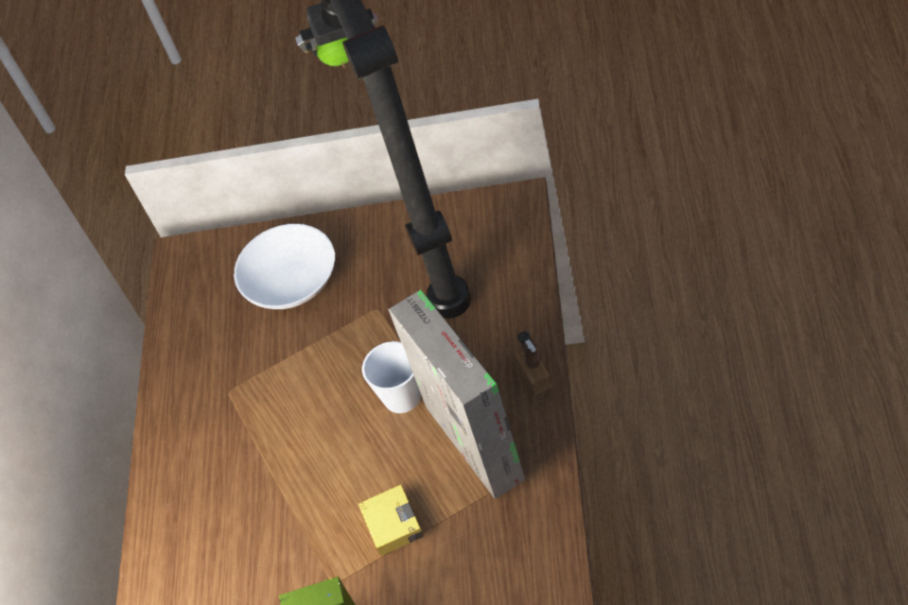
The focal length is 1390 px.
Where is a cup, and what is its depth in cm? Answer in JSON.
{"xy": [392, 374], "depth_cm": 224.4}
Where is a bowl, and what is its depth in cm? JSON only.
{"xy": [285, 267], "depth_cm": 244.3}
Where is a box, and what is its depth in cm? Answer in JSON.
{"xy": [458, 393], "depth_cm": 189.4}
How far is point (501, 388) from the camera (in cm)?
222.0
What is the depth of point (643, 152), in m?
3.250
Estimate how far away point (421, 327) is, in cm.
197.0
